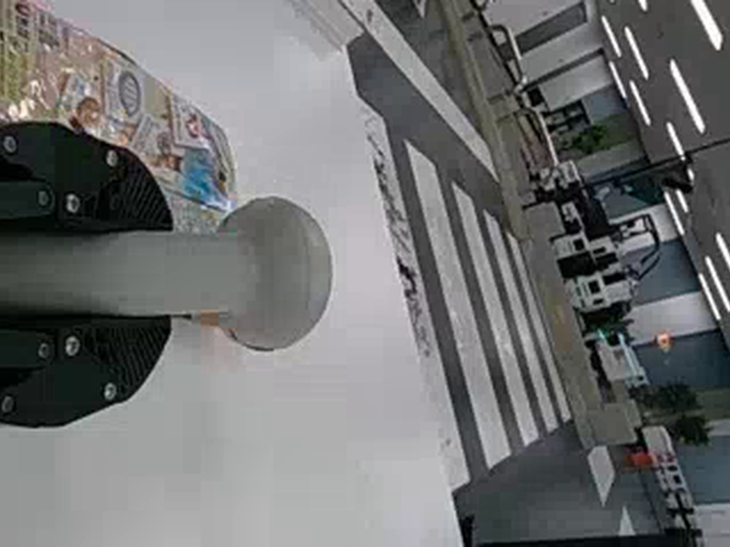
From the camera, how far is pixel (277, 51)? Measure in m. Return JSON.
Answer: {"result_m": 0.57}
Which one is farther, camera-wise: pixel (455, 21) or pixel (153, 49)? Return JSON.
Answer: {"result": "pixel (455, 21)"}
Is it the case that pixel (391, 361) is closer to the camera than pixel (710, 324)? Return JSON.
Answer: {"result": true}
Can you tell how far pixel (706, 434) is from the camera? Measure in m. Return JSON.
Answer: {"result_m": 12.08}
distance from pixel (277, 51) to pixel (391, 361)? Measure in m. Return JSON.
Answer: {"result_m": 0.38}
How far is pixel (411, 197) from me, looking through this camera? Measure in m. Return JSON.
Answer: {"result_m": 3.30}
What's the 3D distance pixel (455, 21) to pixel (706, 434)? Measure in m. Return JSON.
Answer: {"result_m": 11.01}
